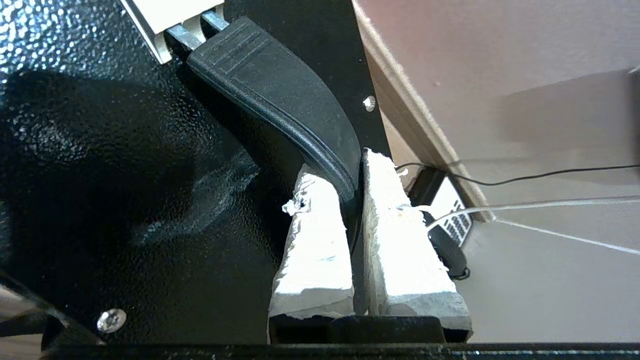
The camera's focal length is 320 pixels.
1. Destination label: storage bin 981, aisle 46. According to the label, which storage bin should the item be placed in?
The item should be placed in storage bin 981.
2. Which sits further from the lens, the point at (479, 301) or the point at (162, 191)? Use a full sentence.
Out of the point at (162, 191) and the point at (479, 301), the one further from the camera is the point at (479, 301).
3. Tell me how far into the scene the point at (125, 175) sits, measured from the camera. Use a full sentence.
Looking through the camera, the point at (125, 175) is about 11.6 cm away.
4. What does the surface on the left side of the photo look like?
It is a glossy black surface with a pebbled texture.
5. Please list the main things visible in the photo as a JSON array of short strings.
["curved black strap or handle", "two white gripper fingers", "black textured panel", "round metal fasteners", "thin dark cable", "thin white cable", "pale wall or floor"]
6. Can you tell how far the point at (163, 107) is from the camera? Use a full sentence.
The z-distance from the camera to the point at (163, 107) is 11.9 cm.
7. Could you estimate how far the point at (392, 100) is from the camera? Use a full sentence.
The point at (392, 100) lies at roughly 51.7 cm from the camera.
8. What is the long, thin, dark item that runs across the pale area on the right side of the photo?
A cable
